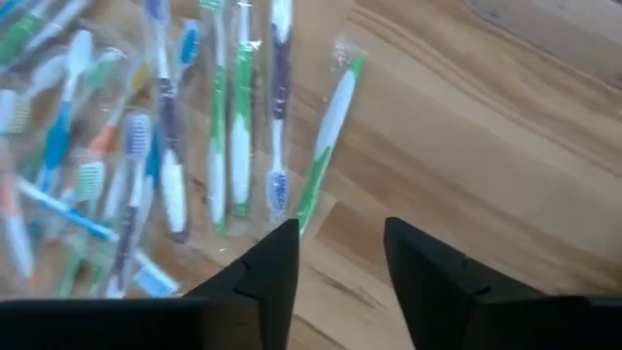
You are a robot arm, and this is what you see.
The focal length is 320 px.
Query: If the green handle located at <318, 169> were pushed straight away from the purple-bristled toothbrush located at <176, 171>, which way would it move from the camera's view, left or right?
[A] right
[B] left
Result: [A] right
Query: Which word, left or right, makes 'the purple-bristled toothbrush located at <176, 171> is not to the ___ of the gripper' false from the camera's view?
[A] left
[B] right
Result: [A] left
